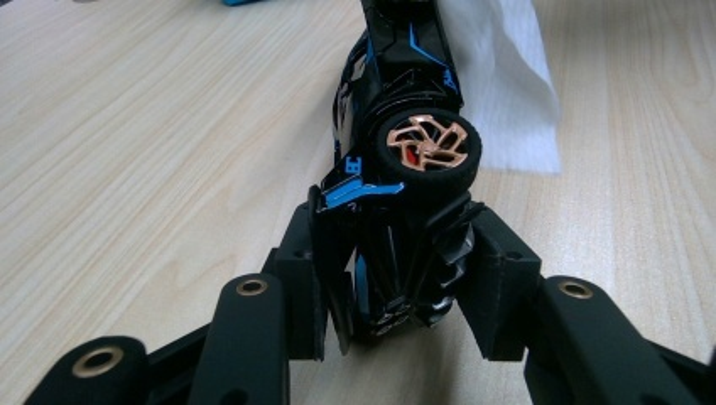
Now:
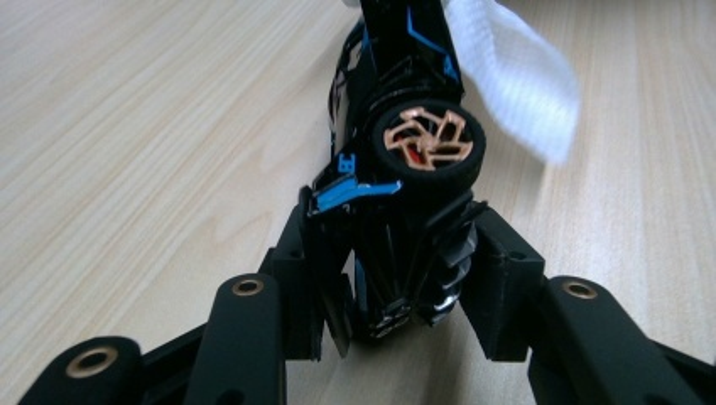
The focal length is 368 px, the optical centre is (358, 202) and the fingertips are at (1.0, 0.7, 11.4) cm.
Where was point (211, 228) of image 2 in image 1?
[173, 272]
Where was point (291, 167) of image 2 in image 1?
[259, 206]
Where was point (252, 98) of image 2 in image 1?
[223, 132]
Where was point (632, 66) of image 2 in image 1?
[603, 102]
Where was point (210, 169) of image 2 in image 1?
[176, 207]
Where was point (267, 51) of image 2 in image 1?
[241, 82]
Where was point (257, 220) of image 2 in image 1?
[221, 264]
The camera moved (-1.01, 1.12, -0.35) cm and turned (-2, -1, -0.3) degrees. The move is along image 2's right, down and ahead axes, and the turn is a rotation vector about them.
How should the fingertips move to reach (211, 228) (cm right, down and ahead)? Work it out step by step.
In image 1: (173, 272)
Lens distortion: small
Corrected for the turn = (173, 272) rotated by (2, 1, 0.3) degrees = (182, 257)
Shift in x = 182 - 211 = -29 px
Pixels from centre = 182 - 358 = -176 px
Depth = (focal length * move right - pixels from centre * move ahead) / shift = (368 * (-1.01) - (-176) * (-0.35)) / (-29) = (-371.68 - 61.6) / (-29) = -433.28 / (-29) = 14.9 cm
Right of the camera = (x - centre x) * depth / focal length = (211 - 358) * 14.9 / 368 = -6.0 cm
Down from the camera = (y - centre y) * depth / focal length = (228 - 202) * 14.9 / 368 = 1.1 cm
Offset = (right, down, depth) - fingertips = (-6.0, 1.1, 14.9) - (1.0, 0.7, 11.4) = (-7.0, 0.4, 3.5) cm
Between the fingers? no
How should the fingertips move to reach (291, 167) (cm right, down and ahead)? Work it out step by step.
In image 1: (259, 206)
Lens distortion: small
Corrected for the turn = (259, 206) rotated by (2, 1, 0.3) degrees = (266, 193)
Shift in y = 193 - 167 = 26 px
Pixels from centre = 193 - 202 = -9 px
Depth = (focal length * move down - pixels from centre * move ahead) / shift = (368 * 1.12 - (-9) * (-0.35)) / 26 = (412.16 - 3.15) / 26 = 409.01 / 26 = 15.7 cm
Right of the camera = (x - centre x) * depth / focal length = (291 - 358) * 15.7 / 368 = -2.9 cm
Down from the camera = (y - centre y) * depth / focal length = (167 - 202) * 15.7 / 368 = -1.5 cm
Offset = (right, down, depth) - fingertips = (-2.9, -1.5, 15.7) - (1.0, 0.7, 11.4) = (-3.9, -2.2, 4.3) cm
Between the fingers? no
